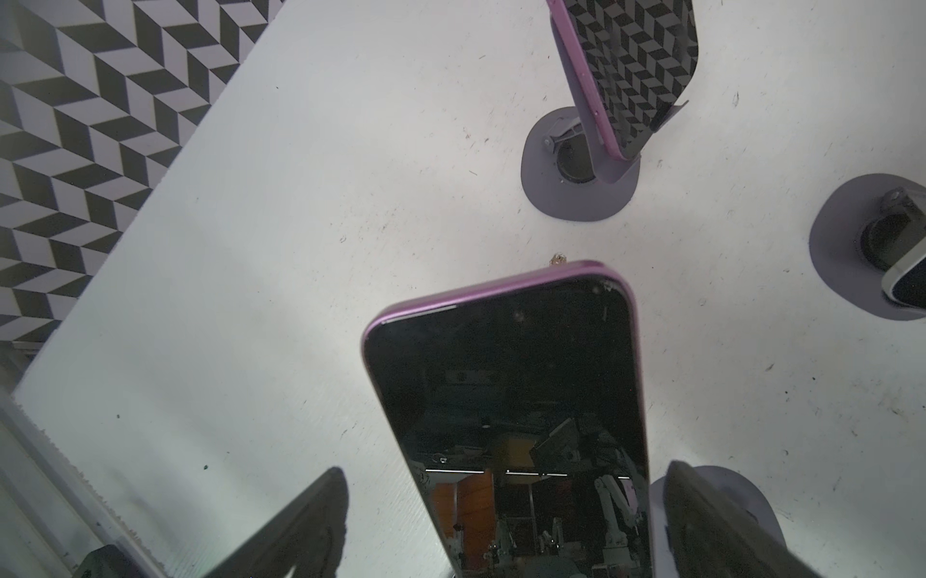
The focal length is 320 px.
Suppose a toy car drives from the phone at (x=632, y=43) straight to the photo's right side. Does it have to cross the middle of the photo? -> No.
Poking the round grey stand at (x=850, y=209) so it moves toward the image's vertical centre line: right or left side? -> Right.
